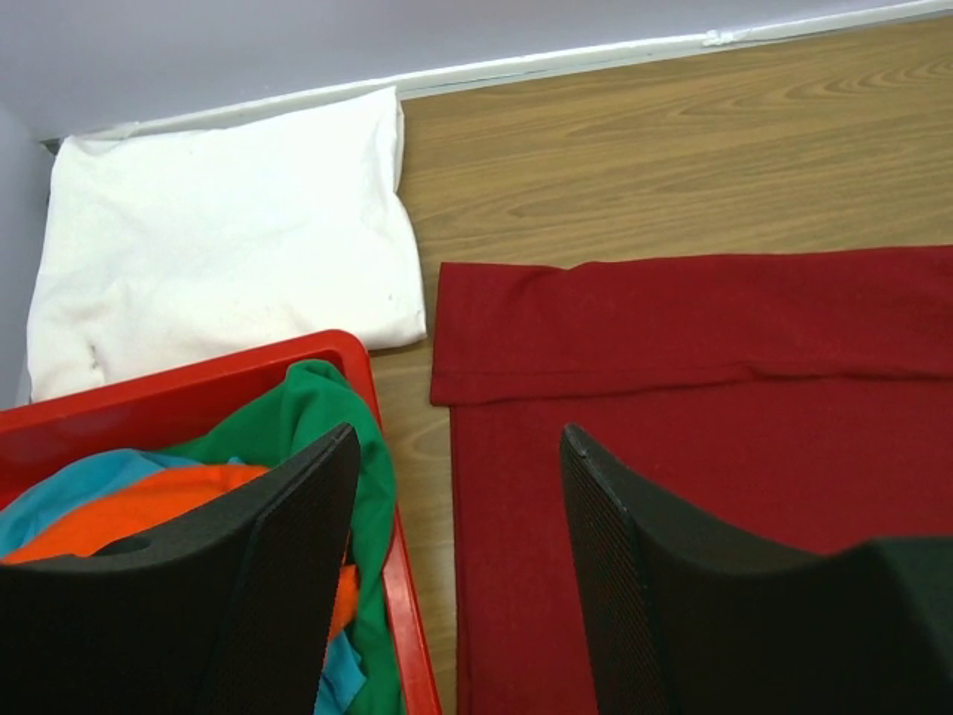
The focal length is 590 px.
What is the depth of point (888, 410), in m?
0.369
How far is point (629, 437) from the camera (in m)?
0.370
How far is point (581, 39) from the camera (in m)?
0.519
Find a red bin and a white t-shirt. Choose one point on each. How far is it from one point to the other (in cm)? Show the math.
Red bin: pixel (195, 380), depth ≈ 31.6 cm
White t-shirt: pixel (225, 253), depth ≈ 41.2 cm
Gap across the image ≈ 9.1 cm
Depth gap = 41.2 − 31.6 = 9.6 cm
Total distance = √(gap across the image² + depth gap²) = √(9.1² + 9.6²) = 13.2 cm
